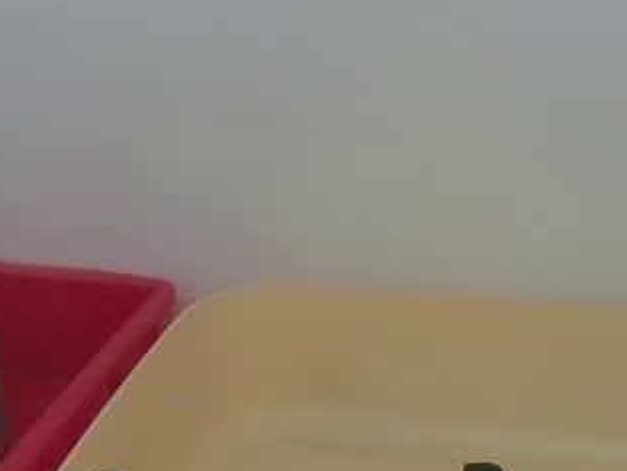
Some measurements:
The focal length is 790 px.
distance camera the surface at (x=584, y=296)
[mm] Reply in plain English.
The depth is 382 millimeters.

checking depth order, the surface at (x=0, y=448) or the surface at (x=54, y=242) nearer the camera? Reply in plain English.
The surface at (x=0, y=448) is in front.

Say whether the surface at (x=260, y=294) is located less than 180 millimeters from the camera that shot this. Reply YES or NO.
NO

the surface at (x=444, y=256) further than 900 millimeters from cam
Reply YES or NO.
NO

How far into the scene is the surface at (x=534, y=396), counting from the camera, in mm? Reply in plain English.
I'd estimate 381 millimeters.

What distance is there between the surface at (x=584, y=296) and the surface at (x=0, y=448), in mm? Reply in plain English.
Roughly 293 millimeters in a straight line.

depth from camera for the surface at (x=112, y=286)
[mm] Reply in plain English.
Somewhere near 425 millimeters.

The surface at (x=444, y=256) and the surface at (x=112, y=286): distance, in mm? Reply in plain English.
That's roughly 178 millimeters.

